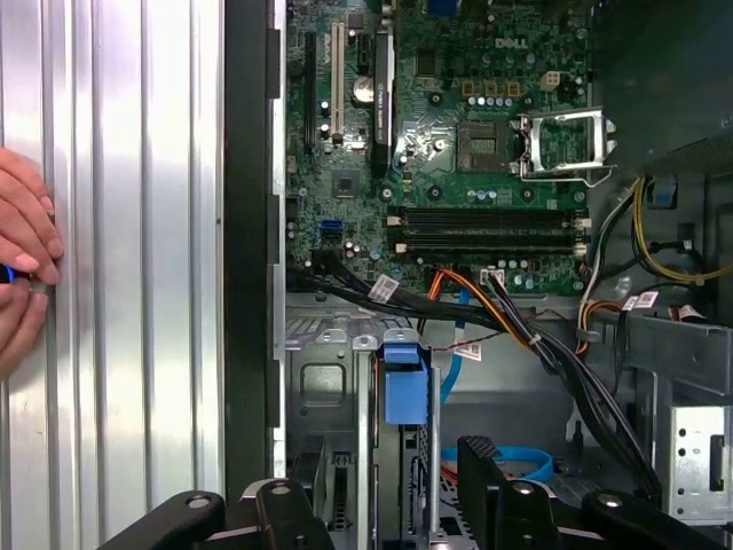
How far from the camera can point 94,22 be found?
1.222 feet

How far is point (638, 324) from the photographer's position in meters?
0.30

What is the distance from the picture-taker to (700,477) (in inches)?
8.90

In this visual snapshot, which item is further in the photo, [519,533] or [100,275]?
[100,275]

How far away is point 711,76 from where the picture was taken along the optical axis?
0.25 m

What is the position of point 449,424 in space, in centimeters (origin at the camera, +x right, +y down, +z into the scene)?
(7.3, 12.3, 38.7)

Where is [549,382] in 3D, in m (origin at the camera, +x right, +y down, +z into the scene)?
(0.159, 0.088, 0.389)

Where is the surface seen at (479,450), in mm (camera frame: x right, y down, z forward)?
(36, 53, 139)

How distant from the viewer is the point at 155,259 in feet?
1.24

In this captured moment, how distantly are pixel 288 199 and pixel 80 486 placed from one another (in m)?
0.30

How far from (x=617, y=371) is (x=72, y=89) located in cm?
47.1

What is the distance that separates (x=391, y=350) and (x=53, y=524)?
1.182 ft

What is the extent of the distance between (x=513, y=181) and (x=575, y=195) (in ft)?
0.17

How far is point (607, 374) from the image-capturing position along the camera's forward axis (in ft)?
1.02

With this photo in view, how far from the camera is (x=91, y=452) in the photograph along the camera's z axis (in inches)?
14.91

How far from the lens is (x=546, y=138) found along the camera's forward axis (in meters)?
0.37

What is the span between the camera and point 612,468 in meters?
0.34

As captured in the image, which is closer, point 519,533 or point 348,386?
point 519,533

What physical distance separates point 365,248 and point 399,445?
0.564ft

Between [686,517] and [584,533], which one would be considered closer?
[584,533]

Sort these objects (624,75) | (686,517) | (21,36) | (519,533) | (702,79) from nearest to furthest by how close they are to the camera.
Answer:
(519,533), (686,517), (702,79), (624,75), (21,36)

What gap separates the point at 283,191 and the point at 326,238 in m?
0.15

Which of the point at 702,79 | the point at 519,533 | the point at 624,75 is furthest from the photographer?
the point at 624,75
